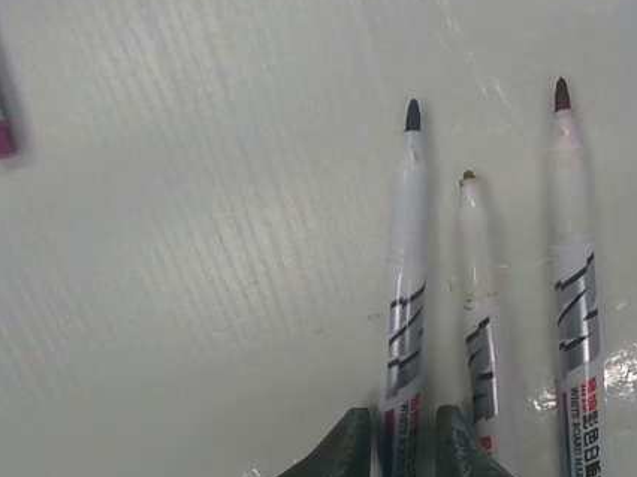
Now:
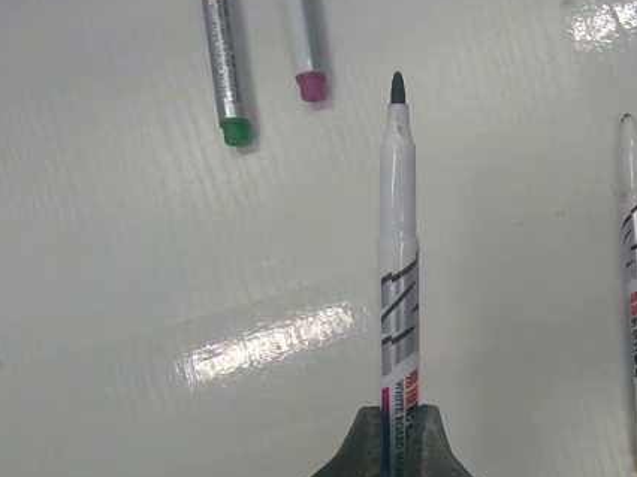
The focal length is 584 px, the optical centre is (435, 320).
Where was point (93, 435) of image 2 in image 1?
out of view
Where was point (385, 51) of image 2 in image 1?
[91, 83]
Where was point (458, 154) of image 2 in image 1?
[219, 235]
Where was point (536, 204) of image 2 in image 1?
[336, 305]
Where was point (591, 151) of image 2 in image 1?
[413, 228]
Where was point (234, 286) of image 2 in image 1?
out of view
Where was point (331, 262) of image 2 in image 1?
[65, 385]
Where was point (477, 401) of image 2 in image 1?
out of view
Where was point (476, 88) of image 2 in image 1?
[235, 134]
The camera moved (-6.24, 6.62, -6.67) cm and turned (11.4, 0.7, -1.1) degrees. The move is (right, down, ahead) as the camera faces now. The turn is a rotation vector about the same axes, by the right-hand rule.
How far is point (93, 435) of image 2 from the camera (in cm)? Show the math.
Match in image 1: out of view, so can't triangulate
Estimated depth ≈ 21.8 cm
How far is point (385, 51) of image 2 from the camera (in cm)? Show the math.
Match in image 1: (91, 83)
Lens distortion: small
Corrected for the turn = (91, 83) rotated by (-11.4, -0.7, 1.1) degrees = (105, 202)
Shift in x = 105 − 385 = -280 px
Pixels from centre = 105 − 435 = -330 px
Depth = (focal length × move right − pixels from centre × move ahead) ÷ shift = (584 × (-6.24) − (-330) × (-6.67)) ÷ (-280) = (-3644.16 − 2201.1) ÷ (-280) = -5845.26 ÷ (-280) = 20.9 cm
